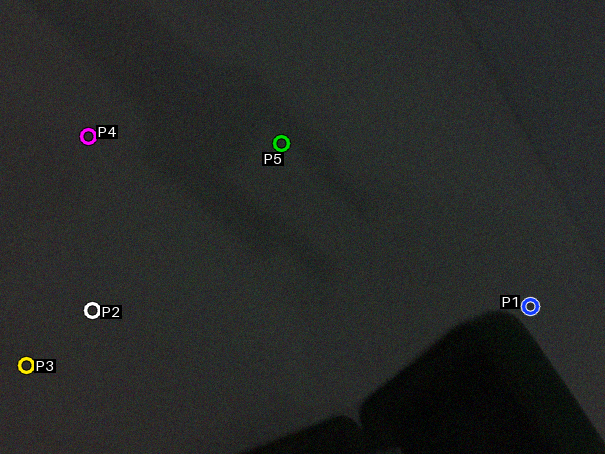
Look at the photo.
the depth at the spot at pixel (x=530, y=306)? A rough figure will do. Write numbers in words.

forty-four centimetres

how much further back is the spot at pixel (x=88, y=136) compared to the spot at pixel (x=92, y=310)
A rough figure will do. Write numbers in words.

five centimetres

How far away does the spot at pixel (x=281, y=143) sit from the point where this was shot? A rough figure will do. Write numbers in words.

thirty-eight centimetres

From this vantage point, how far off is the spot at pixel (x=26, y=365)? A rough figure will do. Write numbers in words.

twenty-three centimetres

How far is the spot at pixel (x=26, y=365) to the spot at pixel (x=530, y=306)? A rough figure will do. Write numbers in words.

twenty-nine centimetres

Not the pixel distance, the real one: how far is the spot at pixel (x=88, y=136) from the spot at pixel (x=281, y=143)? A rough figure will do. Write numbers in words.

ten centimetres

